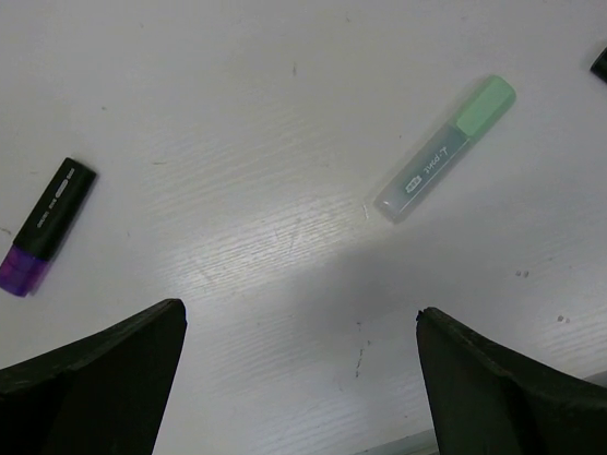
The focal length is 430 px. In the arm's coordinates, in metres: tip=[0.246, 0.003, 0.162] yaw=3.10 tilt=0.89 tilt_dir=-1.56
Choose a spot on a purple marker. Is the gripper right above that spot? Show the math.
Purple marker: at (43, 234)
Spot straight below the gripper: (322, 290)
Gap right in the image ≈ -0.197 m
Gap up in the image ≈ 0.038 m
Image right, in the arm's axes = (cos(yaw), sin(yaw)) = (cos(3.10), sin(3.10)) = (-0.999, 0.042)
Image up, in the arm's axes = (-sin(yaw), cos(yaw)) = (-0.042, -0.999)
Move = gap right · image right + gap up · image up = -0.197 · (-0.999, 0.042) + 0.038 · (-0.042, -0.999) = (0.195, -0.046) m
New position = tip + move = (0.246, 0.003) + (0.195, -0.046) = (0.441, -0.043) m
Length of the move = √(0.195² + (-0.046)²) = 0.200 m
Lined up (within 0.02 m)? 0.200 ≥ 0.02, so no
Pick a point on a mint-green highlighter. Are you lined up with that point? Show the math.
Mint-green highlighter: at (491, 100)
Spot straight below the gripper: (322, 290)
Gap right in the image ≈ 0.110 m
Gap up in the image ≈ 0.126 m
Image right, in the arm's axes = (cos(yaw), sin(yaw)) = (cos(3.10), sin(3.10)) = (-0.999, 0.042)
Image up, in the arm's axes = (-sin(yaw), cos(yaw)) = (-0.042, -0.999)
Move = gap right · image right + gap up · image up = 0.110 · (-0.999, 0.042) + 0.126 · (-0.042, -0.999) = (-0.115, -0.121) m
New position = tip + move = (0.246, 0.003) + (-0.115, -0.121) = (0.131, -0.118) m
Length of the move = √((-0.115)² + (-0.121)²) = 0.167 m
Lined up (within 0.02 m)? 0.167 ≥ 0.02, so no
